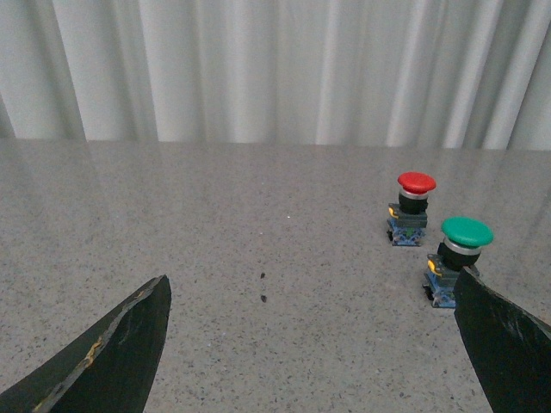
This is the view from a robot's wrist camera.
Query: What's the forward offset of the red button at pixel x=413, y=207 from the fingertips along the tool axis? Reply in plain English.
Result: Projected onto the approach axis, the distance from the fingertips to the red button at pixel x=413, y=207 comes to 0.238 metres.
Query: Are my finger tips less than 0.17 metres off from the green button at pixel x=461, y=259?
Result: no
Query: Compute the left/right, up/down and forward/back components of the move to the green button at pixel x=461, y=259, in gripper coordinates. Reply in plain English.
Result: The TCP reaches the green button at pixel x=461, y=259 after a tool-frame translation of 0.141 metres to the right, 0.102 metres down and 0.142 metres forward.
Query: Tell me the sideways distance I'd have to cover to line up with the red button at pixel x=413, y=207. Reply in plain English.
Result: The lateral move that lines the hand up with the red button at pixel x=413, y=207 is 0.138 metres to the right.
